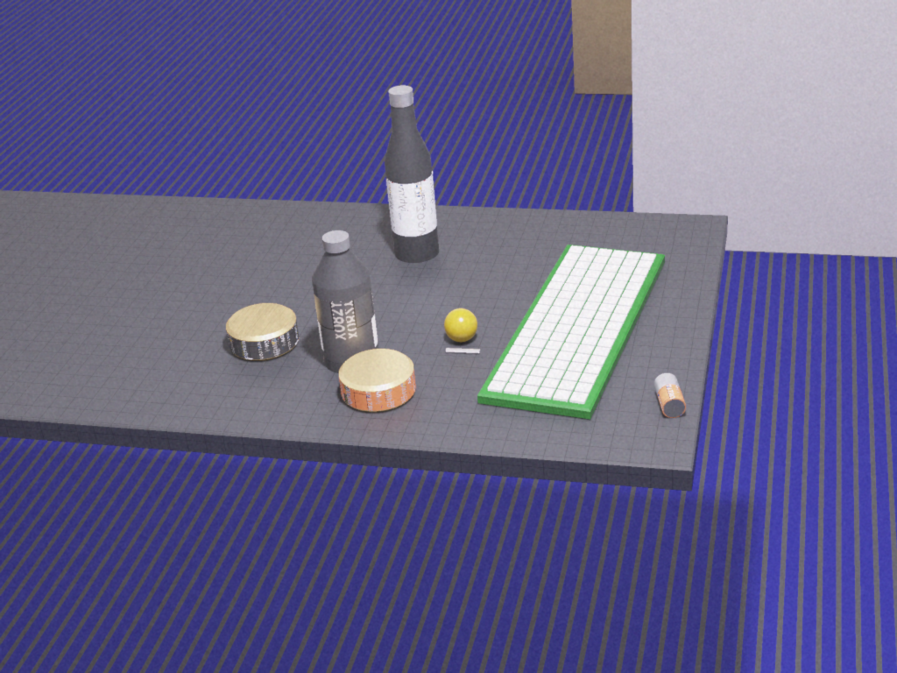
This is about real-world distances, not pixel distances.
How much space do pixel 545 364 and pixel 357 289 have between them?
22.9 centimetres

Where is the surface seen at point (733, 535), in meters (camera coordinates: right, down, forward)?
(0.558, 0.390, 2.795)

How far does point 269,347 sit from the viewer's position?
1697 millimetres

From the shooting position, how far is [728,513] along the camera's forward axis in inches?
112.30

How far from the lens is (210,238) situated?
1.992 m

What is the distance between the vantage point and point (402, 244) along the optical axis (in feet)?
6.159

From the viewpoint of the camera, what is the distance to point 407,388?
1.600 m

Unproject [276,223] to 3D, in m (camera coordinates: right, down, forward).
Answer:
(-0.243, -0.159, 2.015)

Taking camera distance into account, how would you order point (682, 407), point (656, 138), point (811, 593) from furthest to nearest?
point (656, 138), point (811, 593), point (682, 407)

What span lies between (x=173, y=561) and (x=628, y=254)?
1411 mm

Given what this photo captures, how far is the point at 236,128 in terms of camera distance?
4.714 metres

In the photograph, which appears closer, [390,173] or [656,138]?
[390,173]

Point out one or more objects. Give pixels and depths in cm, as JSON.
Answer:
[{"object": "can", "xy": [262, 331], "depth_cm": 169.9}, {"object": "ball", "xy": [461, 325], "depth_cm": 168.5}]

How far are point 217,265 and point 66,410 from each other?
1.152 feet

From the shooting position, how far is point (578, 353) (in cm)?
164.1

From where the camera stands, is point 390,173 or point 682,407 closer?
point 682,407

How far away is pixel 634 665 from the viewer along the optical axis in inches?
99.27

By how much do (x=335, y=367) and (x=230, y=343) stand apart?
0.138m
